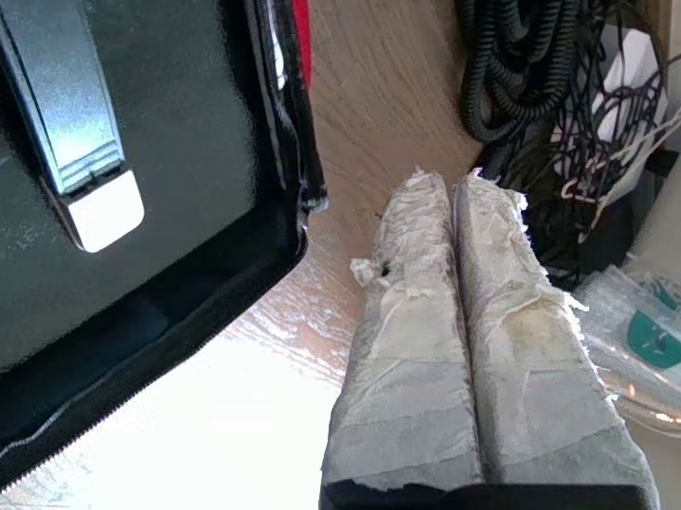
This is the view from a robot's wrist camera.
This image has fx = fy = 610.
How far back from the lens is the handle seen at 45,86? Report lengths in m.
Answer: Somewhere near 0.180 metres.
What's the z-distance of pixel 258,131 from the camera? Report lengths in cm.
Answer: Approximately 27.2 centimetres.
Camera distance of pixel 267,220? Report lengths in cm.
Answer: Depth: 29.4 centimetres.
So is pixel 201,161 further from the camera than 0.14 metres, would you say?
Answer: Yes.
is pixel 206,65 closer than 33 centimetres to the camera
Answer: Yes.
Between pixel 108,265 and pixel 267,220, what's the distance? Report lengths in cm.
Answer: Approximately 7.7 centimetres.
